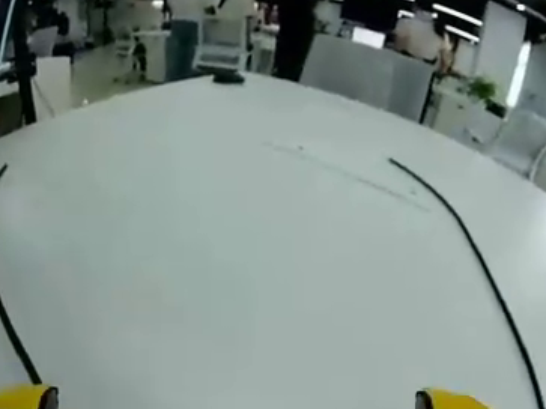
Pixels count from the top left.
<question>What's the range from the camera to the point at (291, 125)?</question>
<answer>64.7 centimeters</answer>
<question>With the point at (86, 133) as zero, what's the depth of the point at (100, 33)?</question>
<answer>403.2 centimeters</answer>
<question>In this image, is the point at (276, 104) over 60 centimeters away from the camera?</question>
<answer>yes</answer>
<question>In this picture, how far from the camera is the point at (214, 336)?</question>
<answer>21.2 centimeters</answer>
